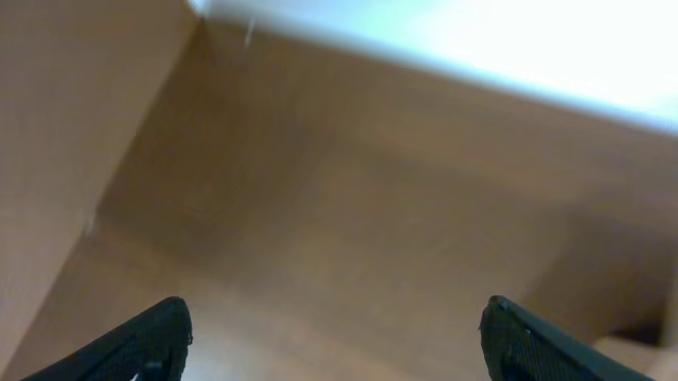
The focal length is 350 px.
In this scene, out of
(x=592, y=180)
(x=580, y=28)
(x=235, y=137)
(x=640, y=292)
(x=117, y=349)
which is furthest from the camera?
(x=235, y=137)

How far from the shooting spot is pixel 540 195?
461 millimetres

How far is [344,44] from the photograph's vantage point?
0.566 meters

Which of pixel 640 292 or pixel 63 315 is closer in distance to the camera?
pixel 640 292

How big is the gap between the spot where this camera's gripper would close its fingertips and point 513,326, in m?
0.044

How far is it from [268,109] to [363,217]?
0.774 feet

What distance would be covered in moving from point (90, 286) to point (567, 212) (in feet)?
2.293

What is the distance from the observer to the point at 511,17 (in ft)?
1.303

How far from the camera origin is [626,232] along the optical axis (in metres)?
0.435

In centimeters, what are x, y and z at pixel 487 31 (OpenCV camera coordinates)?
(18.6, -20.3, 43.1)

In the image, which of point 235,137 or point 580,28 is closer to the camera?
point 580,28

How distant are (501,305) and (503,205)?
0.421 metres

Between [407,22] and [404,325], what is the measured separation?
408 mm

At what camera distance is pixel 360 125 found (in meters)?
0.526

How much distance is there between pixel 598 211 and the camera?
446mm

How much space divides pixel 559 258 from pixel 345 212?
28.6 cm

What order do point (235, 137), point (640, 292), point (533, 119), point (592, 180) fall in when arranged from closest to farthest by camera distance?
point (640, 292), point (592, 180), point (533, 119), point (235, 137)

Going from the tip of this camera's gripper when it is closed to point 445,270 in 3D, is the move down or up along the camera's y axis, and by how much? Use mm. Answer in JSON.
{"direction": "down", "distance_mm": 71}

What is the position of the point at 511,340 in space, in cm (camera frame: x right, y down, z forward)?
(4.0, 3.5, 8.0)

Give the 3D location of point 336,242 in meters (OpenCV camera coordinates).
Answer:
(-0.006, 0.073, 0.486)

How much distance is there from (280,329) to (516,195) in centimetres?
37.0

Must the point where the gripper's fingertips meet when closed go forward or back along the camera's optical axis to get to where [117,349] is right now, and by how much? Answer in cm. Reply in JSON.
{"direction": "back", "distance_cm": 3.0}

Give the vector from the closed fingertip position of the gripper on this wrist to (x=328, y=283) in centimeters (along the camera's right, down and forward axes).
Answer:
(-1.5, 9.2, 37.8)

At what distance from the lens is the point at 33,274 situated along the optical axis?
50.7 cm

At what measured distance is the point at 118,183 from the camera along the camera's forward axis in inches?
22.21

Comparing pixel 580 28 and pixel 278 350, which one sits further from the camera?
pixel 278 350

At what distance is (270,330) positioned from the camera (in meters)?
0.468
